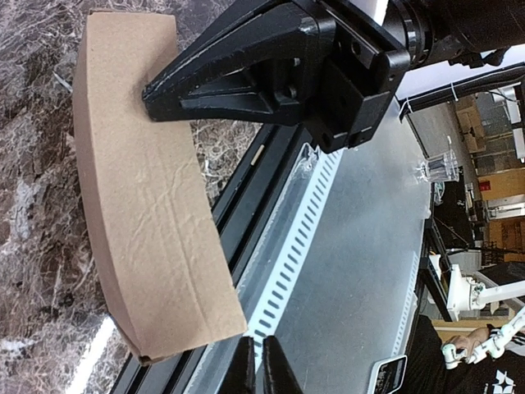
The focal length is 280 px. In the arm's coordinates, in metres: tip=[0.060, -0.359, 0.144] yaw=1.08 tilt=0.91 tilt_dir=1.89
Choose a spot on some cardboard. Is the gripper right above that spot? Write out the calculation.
Cardboard: pixel (170, 295)
Spot straight below the gripper: (209, 328)
Gap right in the picture ≈ -0.017 m
Gap up in the picture ≈ 0.016 m
Picture right, in the arm's axes = (cos(yaw), sin(yaw)) = (cos(1.08), sin(1.08)) = (0.471, 0.882)
Picture up, in the arm's axes = (-sin(yaw), cos(yaw)) = (-0.882, 0.471)
Move = gap right × picture right + gap up × picture up = -0.017 × (0.471, 0.882) + 0.016 × (-0.882, 0.471) = (-0.022, -0.007) m
New position = tip + move = (0.060, -0.359) + (-0.022, -0.007) = (0.038, -0.366) m
Distance to move = √((-0.022)² + (-0.007)²) = 0.023 m
Lined up (within 0.02 m)? 0.023 ≥ 0.02, so no
